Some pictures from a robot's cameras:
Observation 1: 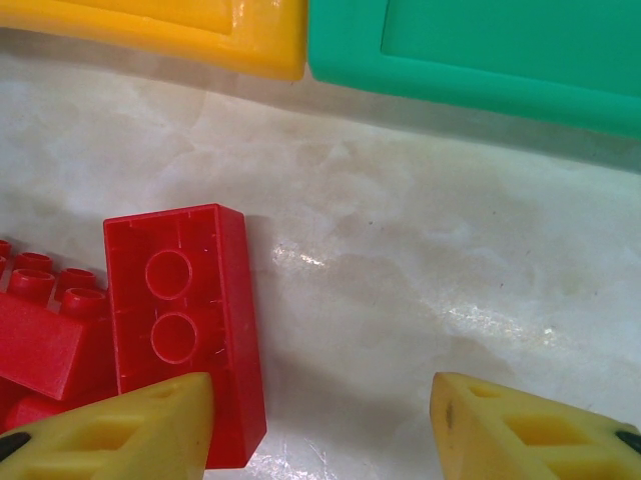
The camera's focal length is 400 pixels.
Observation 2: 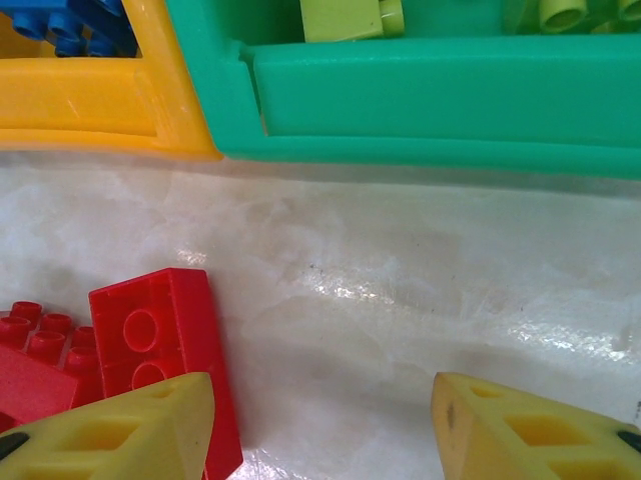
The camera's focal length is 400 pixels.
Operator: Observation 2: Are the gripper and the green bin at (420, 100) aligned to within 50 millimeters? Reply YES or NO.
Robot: NO
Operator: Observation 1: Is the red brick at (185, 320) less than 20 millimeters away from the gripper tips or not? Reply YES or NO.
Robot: NO
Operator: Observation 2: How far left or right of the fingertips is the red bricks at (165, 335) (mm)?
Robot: Left by 48 millimeters
